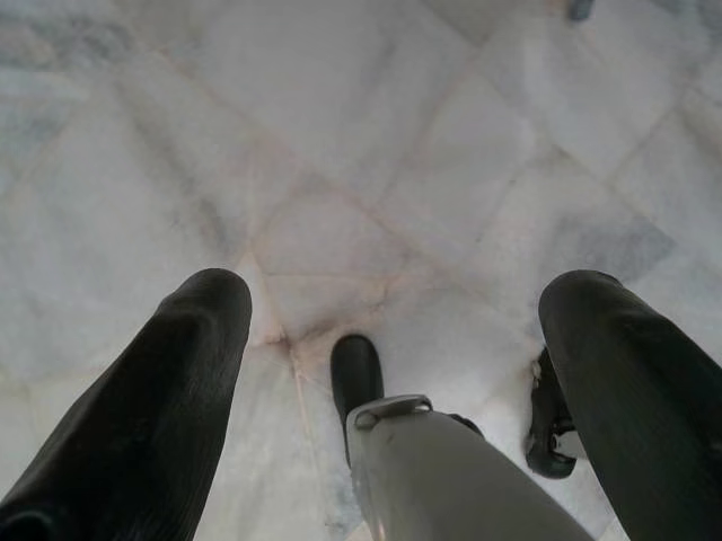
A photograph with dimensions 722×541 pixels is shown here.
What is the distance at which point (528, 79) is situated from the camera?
2.131 feet

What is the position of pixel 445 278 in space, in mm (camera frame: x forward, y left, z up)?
(636, -113, -12)

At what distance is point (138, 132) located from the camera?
62.4 cm

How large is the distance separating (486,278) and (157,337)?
0.60 meters

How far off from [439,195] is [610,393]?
0.58 metres

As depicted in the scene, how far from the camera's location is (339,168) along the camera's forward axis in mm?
633

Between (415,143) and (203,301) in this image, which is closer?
(203,301)

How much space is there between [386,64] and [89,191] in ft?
1.45

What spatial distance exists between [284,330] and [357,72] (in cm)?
37.1

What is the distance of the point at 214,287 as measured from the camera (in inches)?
3.55

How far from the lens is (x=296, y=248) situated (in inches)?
24.78

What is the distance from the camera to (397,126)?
25.11 inches

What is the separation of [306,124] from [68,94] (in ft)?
1.07

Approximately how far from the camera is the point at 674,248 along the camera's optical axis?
65.8 centimetres

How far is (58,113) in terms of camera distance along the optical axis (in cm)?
62.0

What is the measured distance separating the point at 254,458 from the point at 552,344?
603 mm

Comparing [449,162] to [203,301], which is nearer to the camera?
[203,301]

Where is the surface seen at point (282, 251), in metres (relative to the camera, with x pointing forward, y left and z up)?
(0.629, 0.110, 0.025)

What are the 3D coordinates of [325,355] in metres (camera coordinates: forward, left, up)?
(0.626, 0.051, -0.117)

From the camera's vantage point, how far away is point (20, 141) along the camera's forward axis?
618mm

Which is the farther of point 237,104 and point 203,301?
point 237,104
